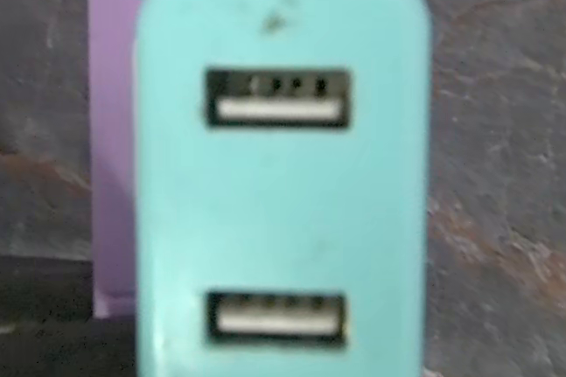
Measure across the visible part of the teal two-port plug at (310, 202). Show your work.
Actual span: about 2.5 cm
Endpoints: (137, 202), (425, 202)
Span in pixels = 425 - 137 = 288 px
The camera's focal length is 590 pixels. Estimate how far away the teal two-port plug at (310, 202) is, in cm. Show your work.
Depth = focal length * actual span / span in pixels = 590 * 2.5 / 288 = 5.1 cm
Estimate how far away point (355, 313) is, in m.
0.05
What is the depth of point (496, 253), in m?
0.12
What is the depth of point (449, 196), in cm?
12.5
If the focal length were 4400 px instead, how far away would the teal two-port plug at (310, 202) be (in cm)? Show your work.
Depth = focal length * actual span / span in pixels = 4400 * 2.5 / 288 = 38.2 cm
